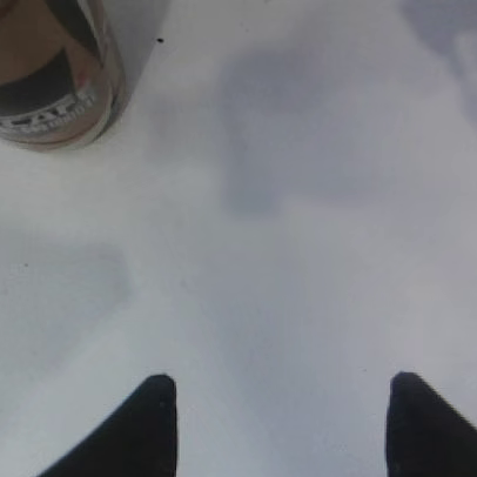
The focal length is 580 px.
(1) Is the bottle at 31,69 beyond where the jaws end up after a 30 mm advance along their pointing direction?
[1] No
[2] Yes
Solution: [2]
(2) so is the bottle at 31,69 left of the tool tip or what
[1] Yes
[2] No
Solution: [1]
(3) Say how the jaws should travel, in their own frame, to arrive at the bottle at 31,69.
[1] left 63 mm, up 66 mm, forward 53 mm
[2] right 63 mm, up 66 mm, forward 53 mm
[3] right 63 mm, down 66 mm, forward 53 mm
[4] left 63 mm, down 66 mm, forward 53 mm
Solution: [1]
